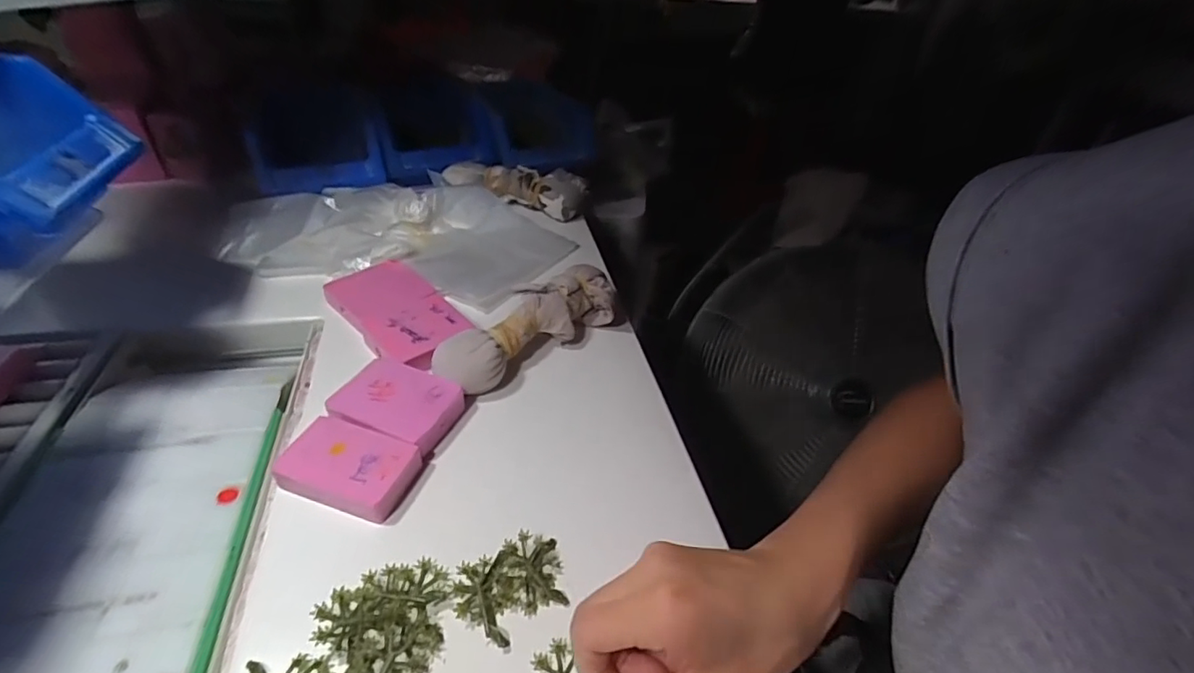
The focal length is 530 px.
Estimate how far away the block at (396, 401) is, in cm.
35.7
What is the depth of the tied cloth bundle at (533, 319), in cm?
41.3
